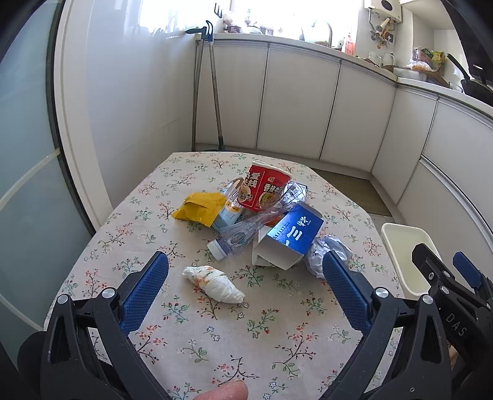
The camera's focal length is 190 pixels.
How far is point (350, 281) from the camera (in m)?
0.074
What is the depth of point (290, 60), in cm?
78.3
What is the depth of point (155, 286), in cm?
8.6
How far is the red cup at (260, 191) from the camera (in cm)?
33.2
